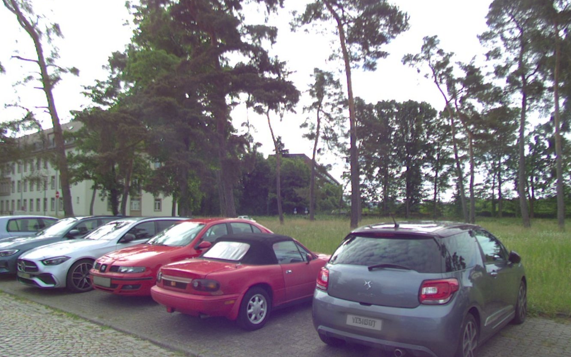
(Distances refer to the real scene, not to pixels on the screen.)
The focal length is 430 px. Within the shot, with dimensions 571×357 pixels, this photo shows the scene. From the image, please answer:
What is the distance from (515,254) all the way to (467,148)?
5364 centimetres

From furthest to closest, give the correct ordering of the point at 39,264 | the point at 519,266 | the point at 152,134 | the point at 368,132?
the point at 368,132 → the point at 152,134 → the point at 39,264 → the point at 519,266

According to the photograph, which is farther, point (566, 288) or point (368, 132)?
point (368, 132)

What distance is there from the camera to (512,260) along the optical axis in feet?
18.3

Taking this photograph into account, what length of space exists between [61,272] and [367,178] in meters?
48.7

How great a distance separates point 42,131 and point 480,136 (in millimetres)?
48101

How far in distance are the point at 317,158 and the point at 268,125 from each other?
14.0 m

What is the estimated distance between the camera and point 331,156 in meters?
62.5

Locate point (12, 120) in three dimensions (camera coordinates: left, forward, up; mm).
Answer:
(19081, 29568, 3950)

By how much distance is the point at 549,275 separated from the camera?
7125 millimetres

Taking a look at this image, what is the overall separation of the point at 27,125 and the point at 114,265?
25.7 meters

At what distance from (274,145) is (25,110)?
24039mm

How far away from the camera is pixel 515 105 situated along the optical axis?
39.6 metres

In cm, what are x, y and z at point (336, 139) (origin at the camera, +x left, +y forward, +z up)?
(-685, 5849, 515)

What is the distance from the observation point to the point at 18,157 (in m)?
28.7

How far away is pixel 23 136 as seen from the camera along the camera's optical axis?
3088 cm

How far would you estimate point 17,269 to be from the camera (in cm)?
849

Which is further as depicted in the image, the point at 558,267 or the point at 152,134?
the point at 152,134

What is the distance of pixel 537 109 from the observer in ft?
129

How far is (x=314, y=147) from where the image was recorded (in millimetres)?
58530

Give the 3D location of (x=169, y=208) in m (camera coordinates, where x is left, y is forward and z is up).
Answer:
(20.26, 73.79, -5.04)

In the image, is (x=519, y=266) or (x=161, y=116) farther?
(x=161, y=116)

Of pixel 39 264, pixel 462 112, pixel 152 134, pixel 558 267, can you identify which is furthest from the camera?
pixel 462 112
